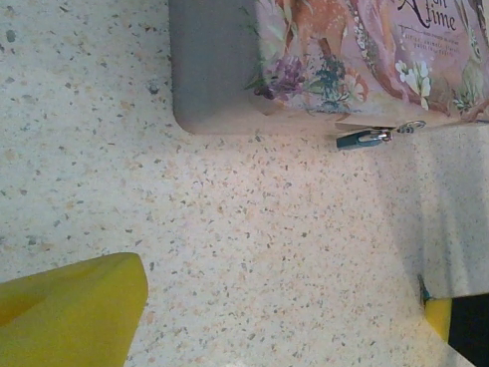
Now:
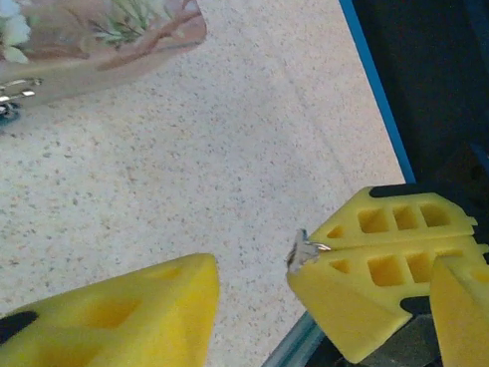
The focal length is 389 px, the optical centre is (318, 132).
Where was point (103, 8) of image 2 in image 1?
[458, 82]
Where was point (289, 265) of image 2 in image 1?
moved
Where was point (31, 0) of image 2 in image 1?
[432, 68]
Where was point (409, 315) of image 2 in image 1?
moved
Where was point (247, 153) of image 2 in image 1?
[458, 221]
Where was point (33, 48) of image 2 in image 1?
[430, 101]
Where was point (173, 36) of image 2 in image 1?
[484, 113]
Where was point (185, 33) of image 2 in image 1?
out of view
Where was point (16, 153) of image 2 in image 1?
[342, 166]
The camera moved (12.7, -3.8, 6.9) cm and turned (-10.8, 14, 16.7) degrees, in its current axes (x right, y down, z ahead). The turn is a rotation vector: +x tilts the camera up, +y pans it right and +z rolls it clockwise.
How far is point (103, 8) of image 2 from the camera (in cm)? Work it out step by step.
Same point in image 1: (458, 82)
Lens distortion: small
Without the rotation = (458, 82) rotated by (10.8, -14, -16.7) degrees = (332, -15)
Shift in x = 332 - 103 = 229 px
Pixels from centre = 332 - 318 = 14 px
Depth = (focal length * move right - pixels from centre * move ahead) / shift = (389 * 12.7 - 14 * 6.9) / 229 = (4940.3 - 96.6) / 229 = 4843.7 / 229 = 21.2 cm
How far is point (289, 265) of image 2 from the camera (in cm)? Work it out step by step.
Same point in image 1: it moved, so can't triangulate
Depth by eye ~ 12.7 cm
